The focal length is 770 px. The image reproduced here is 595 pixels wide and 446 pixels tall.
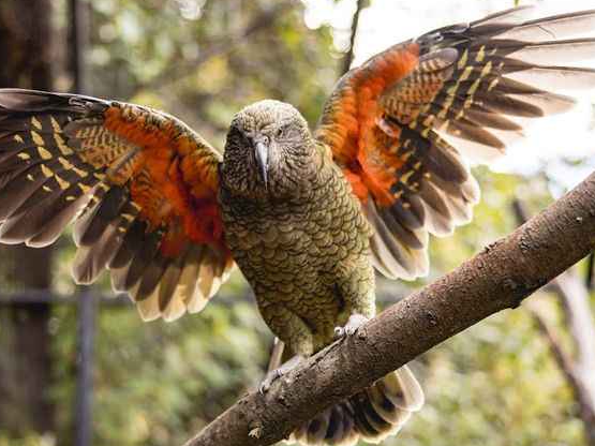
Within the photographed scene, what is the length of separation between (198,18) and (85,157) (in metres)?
3.80

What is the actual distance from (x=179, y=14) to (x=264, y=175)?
4.10 metres

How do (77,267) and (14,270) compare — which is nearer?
(77,267)

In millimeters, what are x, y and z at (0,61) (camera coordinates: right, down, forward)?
(-1921, -1045, 4876)

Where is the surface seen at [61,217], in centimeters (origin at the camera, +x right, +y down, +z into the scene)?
(-88, -2, 284)

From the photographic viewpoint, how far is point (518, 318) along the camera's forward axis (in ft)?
19.3

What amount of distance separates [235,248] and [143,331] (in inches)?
124

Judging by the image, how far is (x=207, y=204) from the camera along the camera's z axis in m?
2.91

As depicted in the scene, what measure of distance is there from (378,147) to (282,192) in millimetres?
551

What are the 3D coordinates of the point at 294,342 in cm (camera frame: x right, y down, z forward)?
(-1, 45, 293)

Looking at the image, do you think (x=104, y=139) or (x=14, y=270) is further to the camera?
(x=14, y=270)

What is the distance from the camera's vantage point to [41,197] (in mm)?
2814

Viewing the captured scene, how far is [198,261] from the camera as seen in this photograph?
314cm

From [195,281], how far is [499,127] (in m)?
1.35

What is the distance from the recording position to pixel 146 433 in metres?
5.51

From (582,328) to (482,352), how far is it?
2072mm

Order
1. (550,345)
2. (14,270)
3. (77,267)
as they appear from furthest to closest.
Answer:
(14,270)
(550,345)
(77,267)

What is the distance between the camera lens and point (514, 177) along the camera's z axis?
4470 millimetres

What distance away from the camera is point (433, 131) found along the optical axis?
2.99m

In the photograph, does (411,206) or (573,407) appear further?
(573,407)

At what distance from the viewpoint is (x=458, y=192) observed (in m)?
3.05

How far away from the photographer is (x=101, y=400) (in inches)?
209

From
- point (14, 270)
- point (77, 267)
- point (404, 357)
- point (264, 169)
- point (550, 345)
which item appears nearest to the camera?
point (404, 357)
